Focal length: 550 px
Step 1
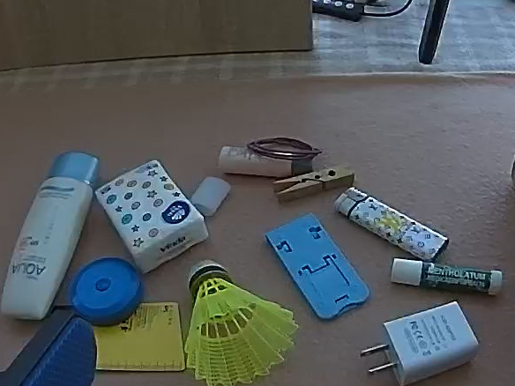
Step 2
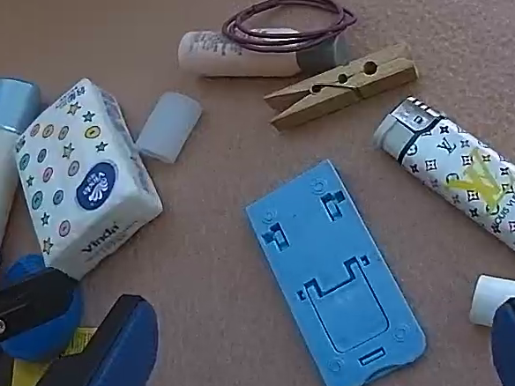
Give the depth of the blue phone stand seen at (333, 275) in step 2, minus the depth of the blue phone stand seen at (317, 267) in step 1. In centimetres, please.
-16.5 centimeters

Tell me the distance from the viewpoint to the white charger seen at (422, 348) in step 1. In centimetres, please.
Around 28.4 centimeters

